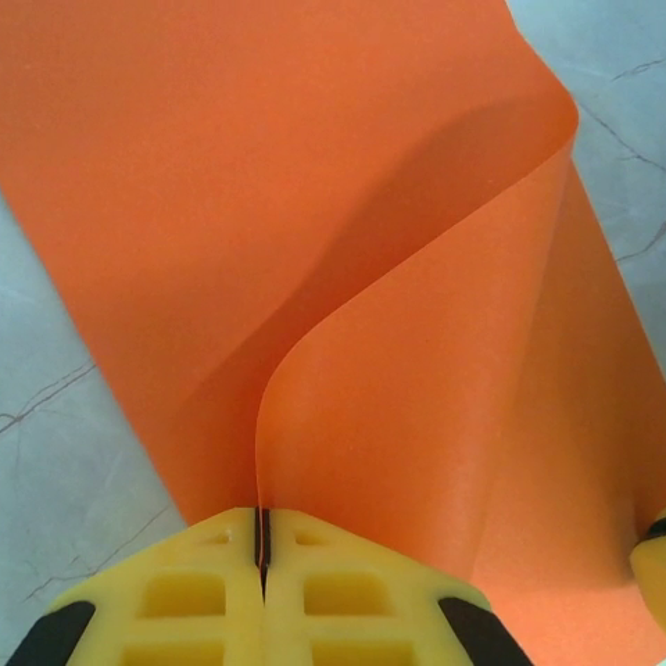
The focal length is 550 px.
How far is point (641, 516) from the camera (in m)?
0.107
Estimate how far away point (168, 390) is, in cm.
9.1
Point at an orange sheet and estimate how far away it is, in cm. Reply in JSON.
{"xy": [310, 222], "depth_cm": 9.4}
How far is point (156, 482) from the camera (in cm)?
9.2
